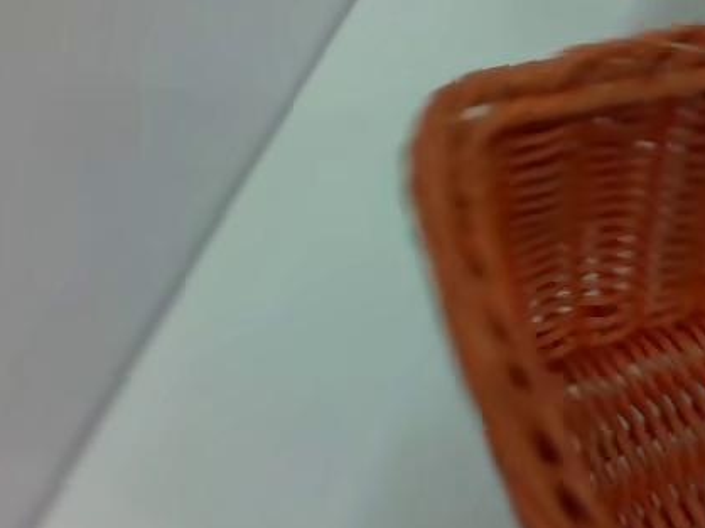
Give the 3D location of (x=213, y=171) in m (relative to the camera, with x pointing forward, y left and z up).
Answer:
(0.484, 0.065, 0.044)

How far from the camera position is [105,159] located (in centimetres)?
43.2

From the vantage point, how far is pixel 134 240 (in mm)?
458

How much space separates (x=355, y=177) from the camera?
439mm

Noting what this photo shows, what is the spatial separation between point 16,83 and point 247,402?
0.507 ft

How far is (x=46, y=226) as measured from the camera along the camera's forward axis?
16.62 inches

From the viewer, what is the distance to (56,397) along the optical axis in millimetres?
453

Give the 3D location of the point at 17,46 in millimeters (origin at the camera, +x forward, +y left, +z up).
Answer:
(384, 123, 80)

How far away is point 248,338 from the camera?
439 millimetres

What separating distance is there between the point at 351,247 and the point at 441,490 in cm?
10.9

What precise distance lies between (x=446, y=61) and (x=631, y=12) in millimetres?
79

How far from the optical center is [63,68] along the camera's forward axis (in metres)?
0.402

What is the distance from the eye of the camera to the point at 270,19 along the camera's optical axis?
1.564 feet

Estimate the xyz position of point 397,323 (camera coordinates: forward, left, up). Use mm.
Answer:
(407, -18, -24)

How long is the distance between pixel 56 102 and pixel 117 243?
0.072 meters

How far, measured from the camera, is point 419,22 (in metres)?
0.453

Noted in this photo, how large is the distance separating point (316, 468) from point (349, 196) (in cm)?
11.4

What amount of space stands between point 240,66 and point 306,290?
0.116 metres
